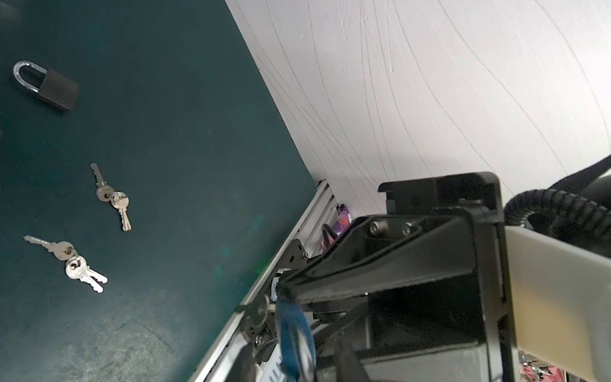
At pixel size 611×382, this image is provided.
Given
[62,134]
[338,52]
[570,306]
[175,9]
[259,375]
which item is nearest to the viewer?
[570,306]

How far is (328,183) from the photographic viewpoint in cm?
75.7

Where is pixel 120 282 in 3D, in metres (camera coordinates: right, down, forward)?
(-0.192, 0.088, 0.317)

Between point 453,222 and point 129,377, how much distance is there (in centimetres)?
33.2

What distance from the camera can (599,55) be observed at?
48.5 centimetres

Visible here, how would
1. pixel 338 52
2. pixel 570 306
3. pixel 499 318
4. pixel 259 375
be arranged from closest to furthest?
pixel 570 306 → pixel 499 318 → pixel 259 375 → pixel 338 52

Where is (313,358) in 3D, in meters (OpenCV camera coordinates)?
(0.003, 0.053, 0.108)

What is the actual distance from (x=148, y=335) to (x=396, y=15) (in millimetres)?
588

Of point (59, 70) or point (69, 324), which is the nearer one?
point (69, 324)

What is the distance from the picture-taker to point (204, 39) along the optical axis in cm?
51.2

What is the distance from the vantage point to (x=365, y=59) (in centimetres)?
60.4

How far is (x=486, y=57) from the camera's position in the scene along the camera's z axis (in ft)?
1.754

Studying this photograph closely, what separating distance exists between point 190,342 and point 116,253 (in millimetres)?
132

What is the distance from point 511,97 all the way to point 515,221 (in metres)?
0.499

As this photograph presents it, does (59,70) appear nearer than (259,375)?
Yes

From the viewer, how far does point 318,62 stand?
63.8cm

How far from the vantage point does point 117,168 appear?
341 mm

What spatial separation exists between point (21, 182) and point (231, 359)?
29.8 centimetres

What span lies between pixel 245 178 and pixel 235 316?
0.201 metres

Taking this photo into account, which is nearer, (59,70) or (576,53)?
(59,70)

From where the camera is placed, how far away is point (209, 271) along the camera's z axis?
41.1cm

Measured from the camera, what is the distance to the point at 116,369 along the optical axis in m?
0.296

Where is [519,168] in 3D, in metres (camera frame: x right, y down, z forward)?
(0.397, -0.039, 0.595)
